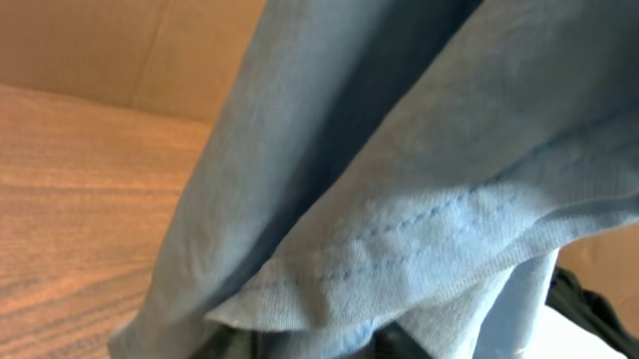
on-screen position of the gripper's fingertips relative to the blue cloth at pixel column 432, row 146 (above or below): below
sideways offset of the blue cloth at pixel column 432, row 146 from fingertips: right 2 cm
